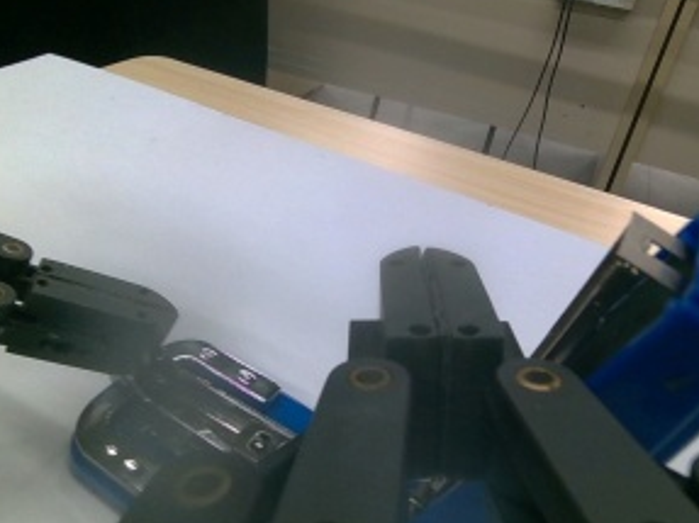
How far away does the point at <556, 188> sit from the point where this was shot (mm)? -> 367 millimetres
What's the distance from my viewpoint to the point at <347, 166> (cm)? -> 33.2 centimetres
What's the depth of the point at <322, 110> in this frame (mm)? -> 448 millimetres
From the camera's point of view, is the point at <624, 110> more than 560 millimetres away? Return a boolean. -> True
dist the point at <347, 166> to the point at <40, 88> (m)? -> 0.247 metres
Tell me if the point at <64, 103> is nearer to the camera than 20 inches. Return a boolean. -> True
